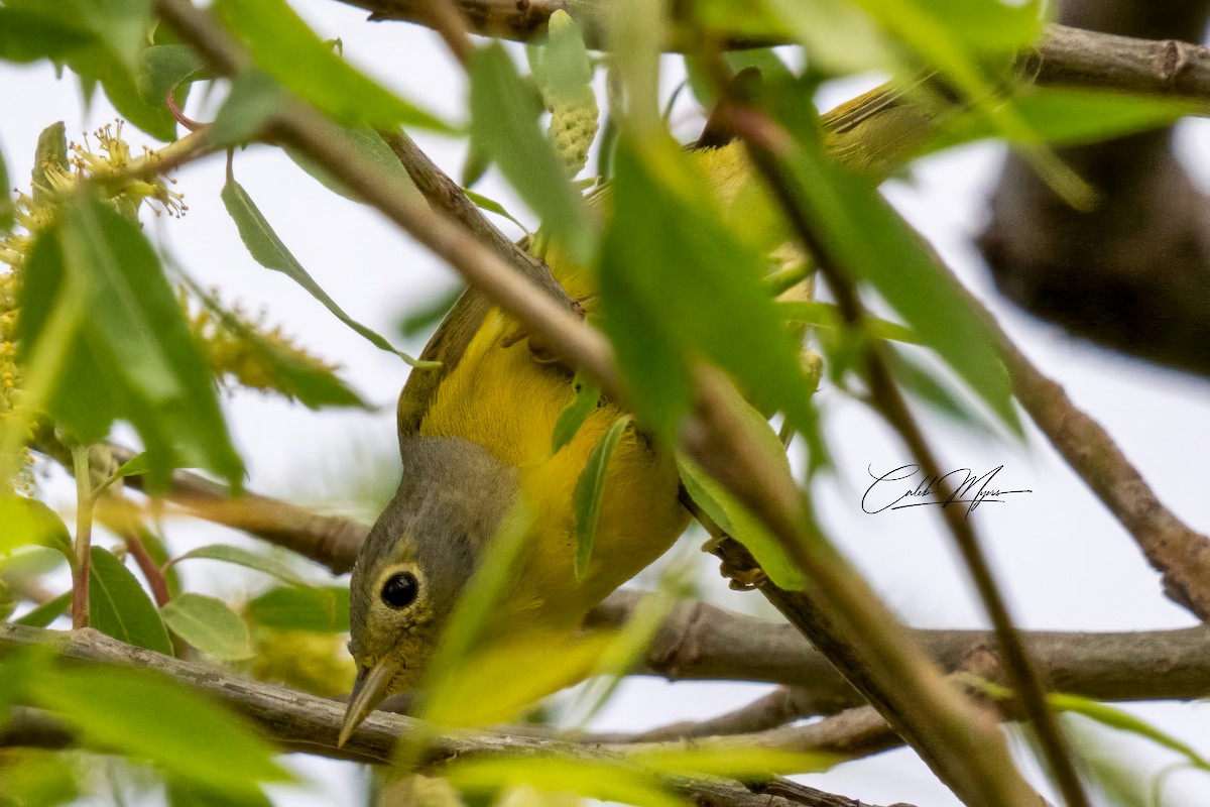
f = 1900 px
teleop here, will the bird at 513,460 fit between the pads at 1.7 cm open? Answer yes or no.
No.
